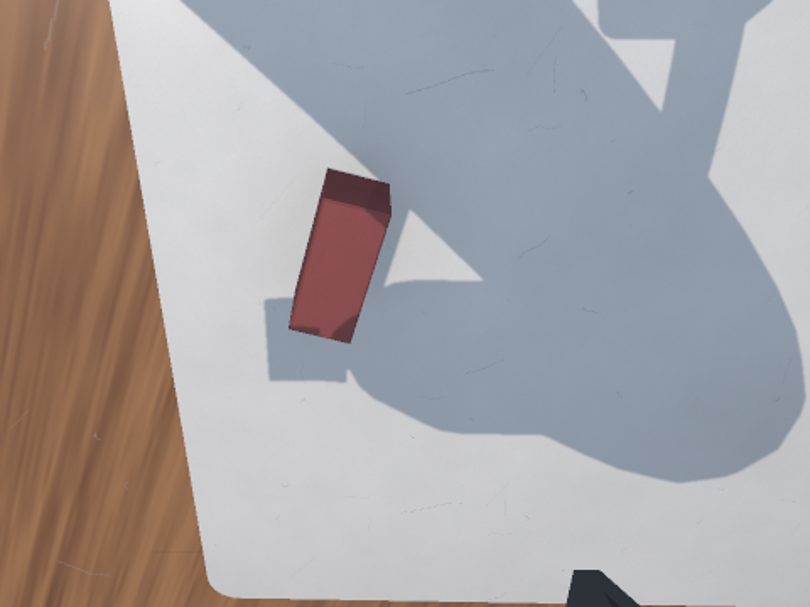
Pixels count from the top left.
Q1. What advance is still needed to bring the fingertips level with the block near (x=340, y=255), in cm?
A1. 11.5

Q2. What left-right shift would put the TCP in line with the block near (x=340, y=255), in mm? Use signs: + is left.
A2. -12

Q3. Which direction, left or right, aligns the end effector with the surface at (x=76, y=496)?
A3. left

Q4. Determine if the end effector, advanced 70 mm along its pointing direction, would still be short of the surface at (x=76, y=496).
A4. yes

